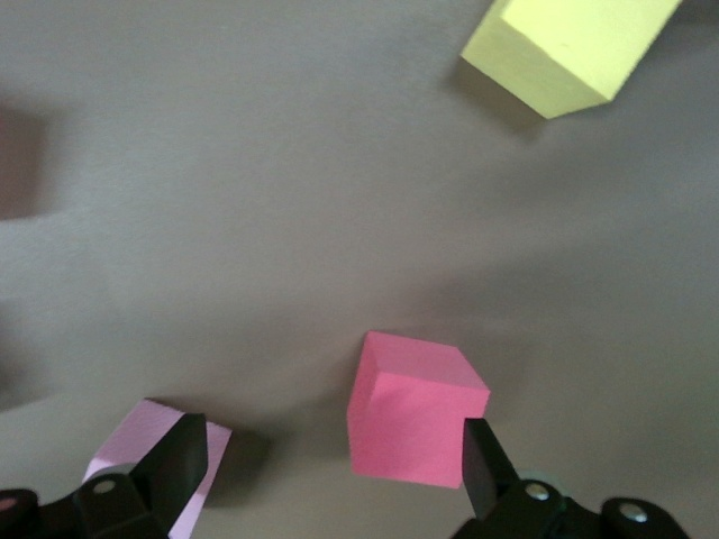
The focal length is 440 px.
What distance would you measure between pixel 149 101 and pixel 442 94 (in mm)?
161

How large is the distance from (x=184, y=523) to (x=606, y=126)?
0.320 meters

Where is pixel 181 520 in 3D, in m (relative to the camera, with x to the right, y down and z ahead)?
(-0.092, 0.125, 0.218)

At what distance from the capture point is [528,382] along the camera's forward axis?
285mm

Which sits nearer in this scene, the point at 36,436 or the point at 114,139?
the point at 114,139

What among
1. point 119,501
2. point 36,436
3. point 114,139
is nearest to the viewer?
point 119,501

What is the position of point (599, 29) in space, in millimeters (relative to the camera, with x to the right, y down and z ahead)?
(104, -107, 189)

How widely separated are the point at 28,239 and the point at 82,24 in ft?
0.398

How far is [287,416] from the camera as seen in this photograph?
0.279 m

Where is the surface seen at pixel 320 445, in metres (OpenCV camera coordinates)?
(-0.028, 0.112, 0.284)

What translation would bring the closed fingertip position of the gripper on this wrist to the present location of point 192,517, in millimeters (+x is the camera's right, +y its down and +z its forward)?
(-77, 63, 57)

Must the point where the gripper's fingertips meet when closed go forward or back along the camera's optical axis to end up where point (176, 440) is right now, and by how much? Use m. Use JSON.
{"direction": "back", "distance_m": 0.036}

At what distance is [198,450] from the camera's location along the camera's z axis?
0.144 m

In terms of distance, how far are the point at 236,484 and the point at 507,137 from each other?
0.911 feet

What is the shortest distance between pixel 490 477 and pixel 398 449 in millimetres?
106

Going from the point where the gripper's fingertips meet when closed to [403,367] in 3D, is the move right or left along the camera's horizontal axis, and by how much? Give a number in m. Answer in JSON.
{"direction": "right", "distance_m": 0.031}

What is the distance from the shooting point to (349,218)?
25.6 cm

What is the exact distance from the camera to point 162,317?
260 millimetres

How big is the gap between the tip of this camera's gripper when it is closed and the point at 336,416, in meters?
0.121

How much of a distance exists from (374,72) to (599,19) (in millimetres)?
110

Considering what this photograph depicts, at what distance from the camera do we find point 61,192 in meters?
0.242

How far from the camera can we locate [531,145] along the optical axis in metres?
0.254

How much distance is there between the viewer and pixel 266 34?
0.233m

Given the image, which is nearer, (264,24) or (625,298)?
(264,24)

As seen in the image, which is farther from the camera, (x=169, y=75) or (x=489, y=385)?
(x=489, y=385)

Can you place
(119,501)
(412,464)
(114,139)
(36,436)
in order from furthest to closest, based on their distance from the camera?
(36,436), (114,139), (412,464), (119,501)

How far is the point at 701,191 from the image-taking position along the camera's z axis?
10.50 inches
